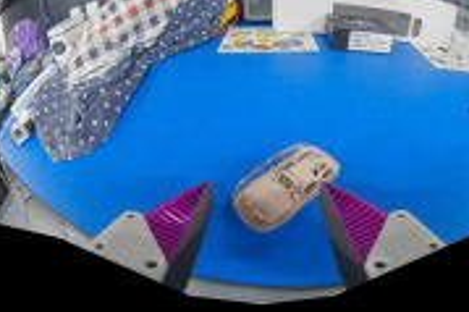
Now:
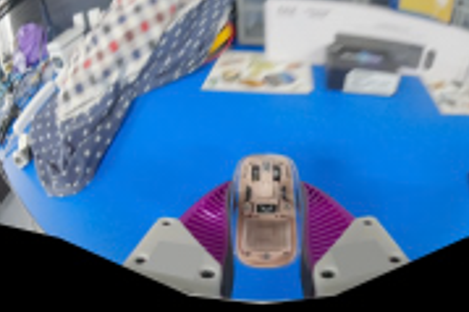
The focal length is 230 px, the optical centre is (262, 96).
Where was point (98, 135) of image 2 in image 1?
[117, 90]
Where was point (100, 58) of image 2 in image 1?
[118, 24]
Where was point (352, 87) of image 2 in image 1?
[354, 46]
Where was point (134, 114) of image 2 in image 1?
[151, 77]
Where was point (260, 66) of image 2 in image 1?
[268, 35]
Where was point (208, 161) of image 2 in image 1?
[236, 102]
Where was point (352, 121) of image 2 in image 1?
[359, 70]
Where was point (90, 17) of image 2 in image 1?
[88, 9]
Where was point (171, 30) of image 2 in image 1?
[187, 1]
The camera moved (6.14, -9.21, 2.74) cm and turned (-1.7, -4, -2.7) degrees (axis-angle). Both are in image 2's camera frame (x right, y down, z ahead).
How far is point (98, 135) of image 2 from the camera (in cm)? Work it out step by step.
Match in image 1: (117, 90)
Lens distortion: too large to triangulate
Estimated depth ≈ 29.8 cm
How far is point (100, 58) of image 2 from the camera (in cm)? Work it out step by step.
Match in image 1: (118, 24)
Lens distortion: too large to triangulate
Estimated depth ≈ 35.1 cm
